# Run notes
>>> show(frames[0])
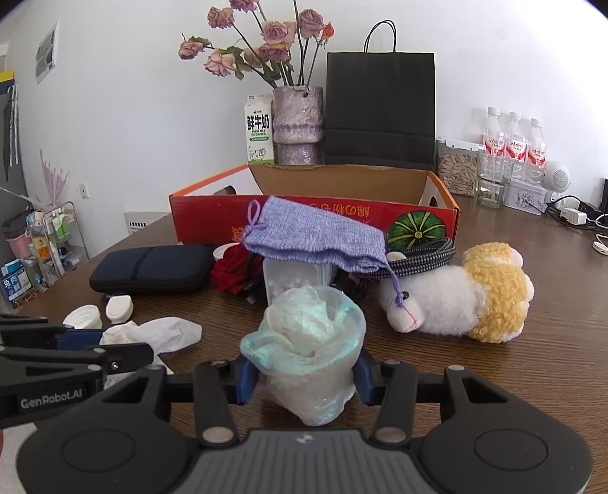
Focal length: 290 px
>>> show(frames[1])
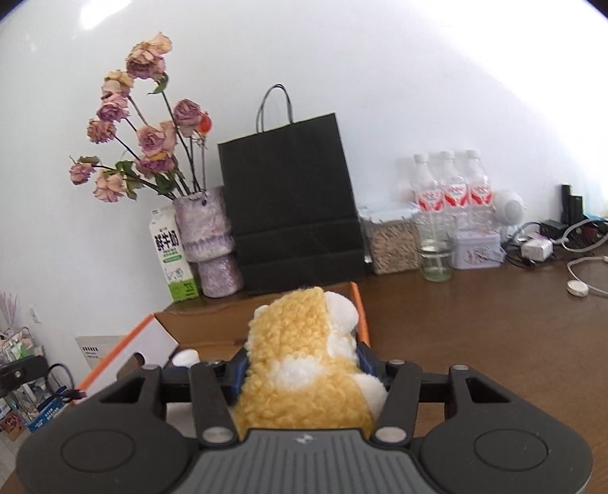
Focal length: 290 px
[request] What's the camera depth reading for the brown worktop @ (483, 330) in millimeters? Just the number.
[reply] 324
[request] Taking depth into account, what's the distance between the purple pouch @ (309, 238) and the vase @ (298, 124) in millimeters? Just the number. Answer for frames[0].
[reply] 565
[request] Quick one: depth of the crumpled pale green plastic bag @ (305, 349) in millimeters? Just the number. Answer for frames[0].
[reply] 105
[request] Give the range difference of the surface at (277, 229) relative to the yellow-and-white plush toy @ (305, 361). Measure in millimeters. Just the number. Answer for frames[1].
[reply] 503
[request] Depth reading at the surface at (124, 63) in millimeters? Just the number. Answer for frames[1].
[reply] 634
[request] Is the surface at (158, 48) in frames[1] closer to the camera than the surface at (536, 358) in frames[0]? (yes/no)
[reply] No.
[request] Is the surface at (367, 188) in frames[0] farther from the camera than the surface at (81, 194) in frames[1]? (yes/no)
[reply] No.
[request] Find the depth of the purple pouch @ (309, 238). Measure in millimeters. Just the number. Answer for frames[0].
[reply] 192
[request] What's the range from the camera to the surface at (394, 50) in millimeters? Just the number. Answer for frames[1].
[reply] 543
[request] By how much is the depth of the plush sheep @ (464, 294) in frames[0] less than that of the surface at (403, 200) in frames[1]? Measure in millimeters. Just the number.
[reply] 461
